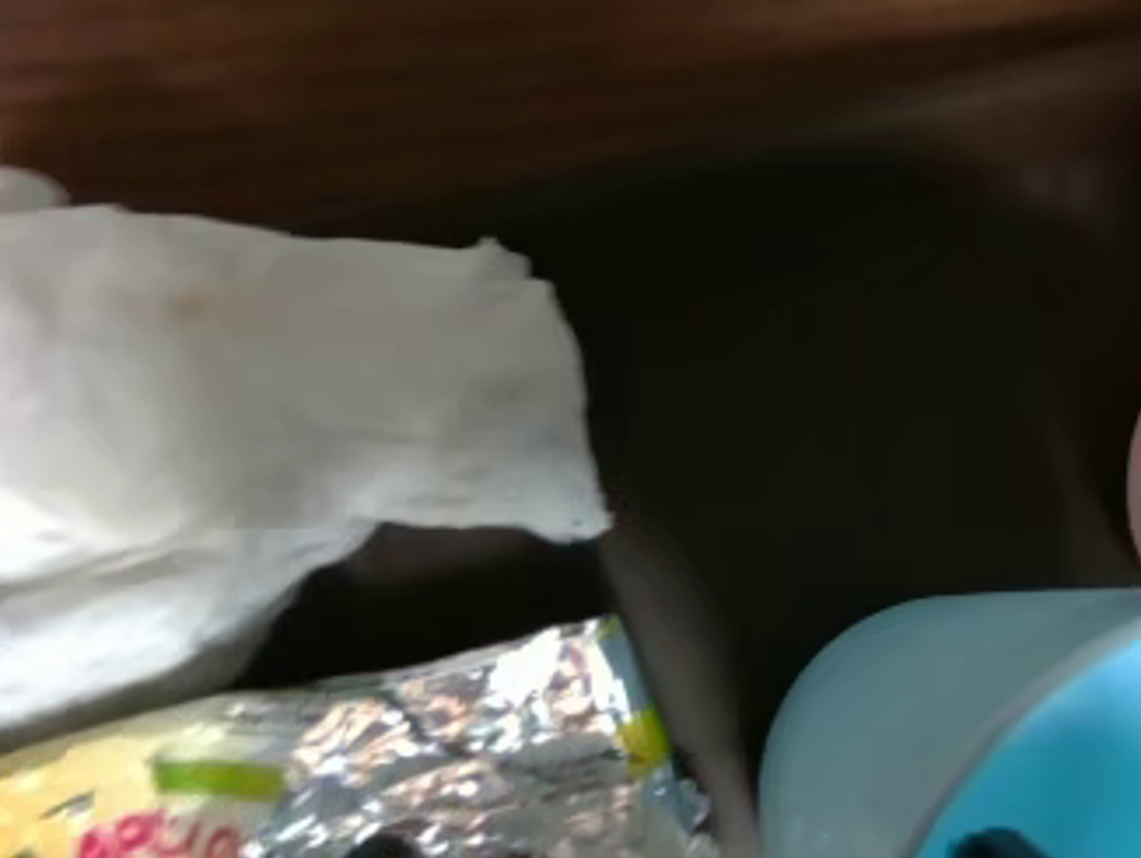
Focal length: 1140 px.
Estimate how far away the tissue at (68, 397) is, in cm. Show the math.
True span ≈ 6.6 cm
Edge pixels: (24, 174), (127, 696)
Span in pixels = √((127 − 24)² + (696 − 174)²) = 532 px
Distance = focal length × true span / span in pixels = 1140 × 6.6 / 532 = 14.1 cm
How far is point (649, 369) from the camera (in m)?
0.170
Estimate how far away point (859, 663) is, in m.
0.147
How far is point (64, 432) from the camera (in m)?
0.128
